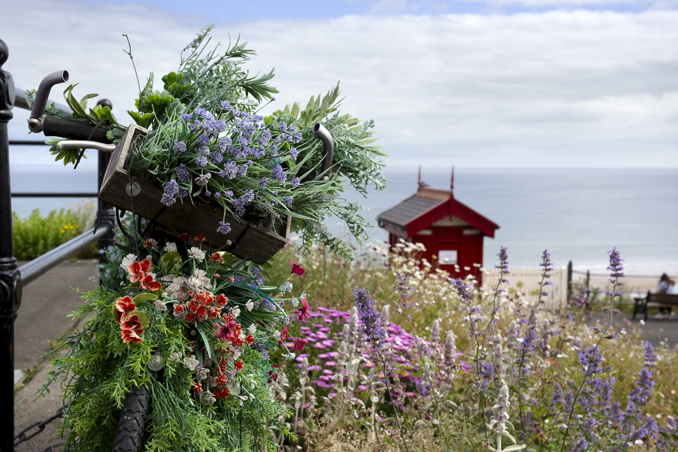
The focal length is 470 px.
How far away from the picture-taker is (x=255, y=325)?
1490mm

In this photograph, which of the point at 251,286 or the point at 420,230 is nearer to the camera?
the point at 251,286

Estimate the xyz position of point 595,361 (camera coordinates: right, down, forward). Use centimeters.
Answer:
(125, 66, 228)

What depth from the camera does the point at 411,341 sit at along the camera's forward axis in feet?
10.7

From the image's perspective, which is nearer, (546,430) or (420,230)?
(546,430)

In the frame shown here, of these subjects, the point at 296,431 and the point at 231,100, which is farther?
the point at 296,431

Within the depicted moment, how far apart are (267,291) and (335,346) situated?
2200 millimetres

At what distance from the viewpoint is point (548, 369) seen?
9.69 feet

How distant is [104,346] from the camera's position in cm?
122

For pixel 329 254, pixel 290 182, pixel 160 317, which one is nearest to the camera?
pixel 160 317

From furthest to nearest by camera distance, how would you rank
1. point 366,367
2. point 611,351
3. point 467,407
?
point 611,351 → point 366,367 → point 467,407

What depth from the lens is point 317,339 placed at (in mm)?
3457

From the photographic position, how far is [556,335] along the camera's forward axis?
496cm

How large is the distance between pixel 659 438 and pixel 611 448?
4.09ft

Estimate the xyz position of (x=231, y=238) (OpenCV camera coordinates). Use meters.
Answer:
(-0.32, 0.04, 1.38)

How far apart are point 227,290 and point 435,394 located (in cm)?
119

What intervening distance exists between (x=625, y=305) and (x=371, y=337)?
18.3 m

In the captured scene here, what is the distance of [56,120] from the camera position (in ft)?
4.54

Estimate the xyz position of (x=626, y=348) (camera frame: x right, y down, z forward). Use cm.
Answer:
(354, 151, 576)

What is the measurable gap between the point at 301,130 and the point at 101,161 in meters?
2.15

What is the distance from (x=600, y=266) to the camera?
1344 inches

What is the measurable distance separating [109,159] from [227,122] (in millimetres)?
354

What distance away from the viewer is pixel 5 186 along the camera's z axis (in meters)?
1.88
